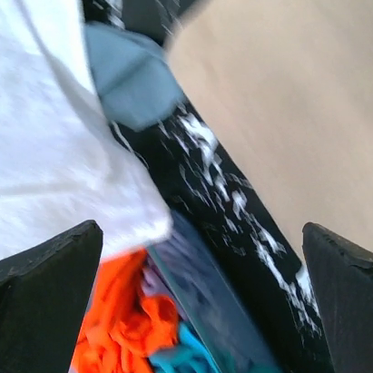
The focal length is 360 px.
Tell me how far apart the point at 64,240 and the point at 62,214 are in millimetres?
130

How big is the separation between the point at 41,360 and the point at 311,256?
3.90 inches

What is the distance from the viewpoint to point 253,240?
28.7 cm

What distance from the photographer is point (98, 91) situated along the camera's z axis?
333 millimetres

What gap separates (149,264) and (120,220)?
0.180ft

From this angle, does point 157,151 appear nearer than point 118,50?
No

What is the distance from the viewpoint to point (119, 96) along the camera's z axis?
325mm

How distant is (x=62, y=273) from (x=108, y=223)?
0.139 meters

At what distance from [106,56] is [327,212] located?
0.729 feet

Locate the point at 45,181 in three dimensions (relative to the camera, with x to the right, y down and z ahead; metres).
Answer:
(-0.093, -0.004, 0.240)

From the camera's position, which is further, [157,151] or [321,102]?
[157,151]

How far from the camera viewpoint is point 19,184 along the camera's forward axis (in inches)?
9.27

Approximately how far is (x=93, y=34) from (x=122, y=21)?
0.093 feet

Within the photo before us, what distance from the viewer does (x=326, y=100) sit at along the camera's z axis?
0.676ft

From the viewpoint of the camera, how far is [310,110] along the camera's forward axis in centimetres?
21.5

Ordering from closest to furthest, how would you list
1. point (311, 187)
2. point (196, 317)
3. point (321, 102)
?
point (321, 102)
point (311, 187)
point (196, 317)

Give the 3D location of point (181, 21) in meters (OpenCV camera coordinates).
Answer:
(-0.004, -0.125, 0.266)

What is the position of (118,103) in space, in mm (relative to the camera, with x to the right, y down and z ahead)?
(-62, -76, 329)

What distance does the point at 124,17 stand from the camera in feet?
1.015

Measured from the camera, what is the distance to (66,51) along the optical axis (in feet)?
1.068

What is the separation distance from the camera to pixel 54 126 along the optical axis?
0.929ft

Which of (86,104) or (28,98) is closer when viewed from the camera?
(28,98)

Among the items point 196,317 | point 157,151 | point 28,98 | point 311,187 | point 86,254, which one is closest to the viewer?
point 86,254
